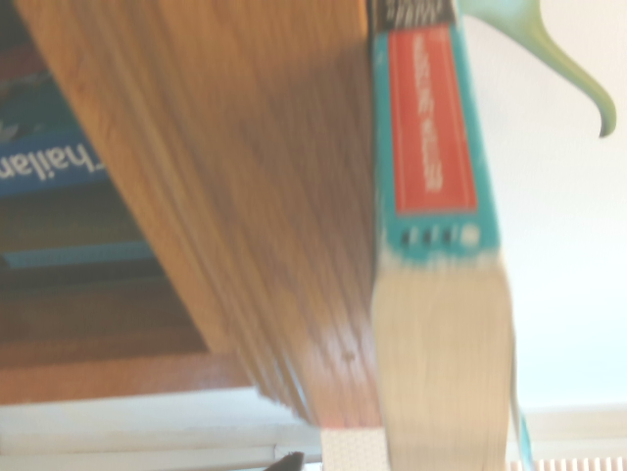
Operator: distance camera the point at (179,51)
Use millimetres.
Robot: Approx. 165 mm
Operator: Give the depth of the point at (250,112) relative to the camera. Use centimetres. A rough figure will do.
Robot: Approx. 17 cm
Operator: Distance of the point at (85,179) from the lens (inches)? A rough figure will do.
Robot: Approx. 13 in
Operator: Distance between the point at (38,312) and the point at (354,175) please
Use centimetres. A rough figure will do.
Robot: Approx. 24 cm
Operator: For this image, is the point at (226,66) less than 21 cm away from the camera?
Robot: Yes
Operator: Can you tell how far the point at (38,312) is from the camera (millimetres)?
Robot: Approx. 342 mm
